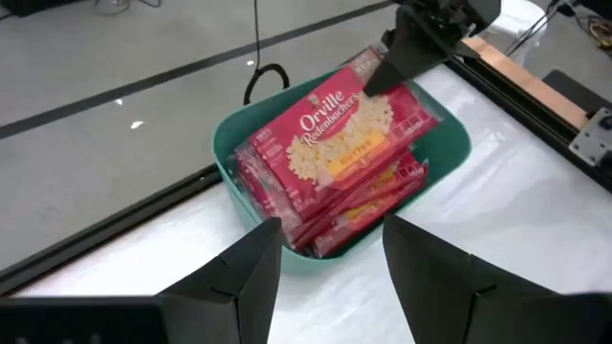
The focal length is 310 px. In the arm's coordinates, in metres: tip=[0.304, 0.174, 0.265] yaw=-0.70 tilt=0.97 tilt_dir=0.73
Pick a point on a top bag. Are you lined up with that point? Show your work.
Top bag: at (335, 134)
Where the gripper would land if lowered straight down: (270, 335)
Gap right in the picture ≈ 0.044 m
Gap up in the picture ≈ 0.170 m
Picture right, in the arm's axes = (cos(yaw), sin(yaw)) = (cos(-0.70), sin(-0.70)) = (0.765, -0.644)
Picture up, in the arm's axes = (-sin(yaw), cos(yaw)) = (0.644, 0.765)
Move = gap right · picture right + gap up · picture up = 0.044 · (0.765, -0.644) + 0.170 · (0.644, 0.765) = (0.143, 0.102) m
Target = tip + move = (0.304, 0.174) + (0.143, 0.102) = (0.447, 0.276) m
Length of the move = √(0.143² + 0.102²) = 0.176 m
Lined up (within 0.02 m)? 0.176 ≥ 0.02, so no
